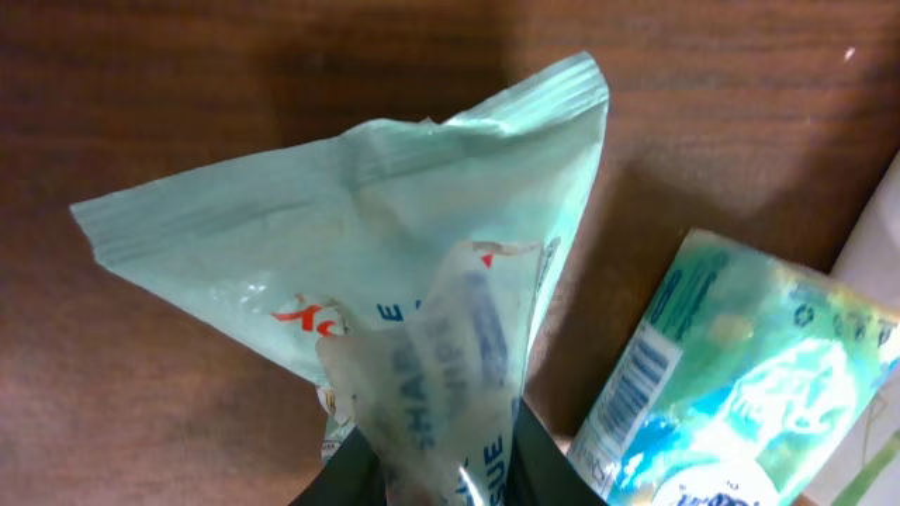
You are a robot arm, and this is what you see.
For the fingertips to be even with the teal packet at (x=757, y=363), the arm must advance 0.6 centimetres.
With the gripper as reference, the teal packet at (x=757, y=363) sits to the right.
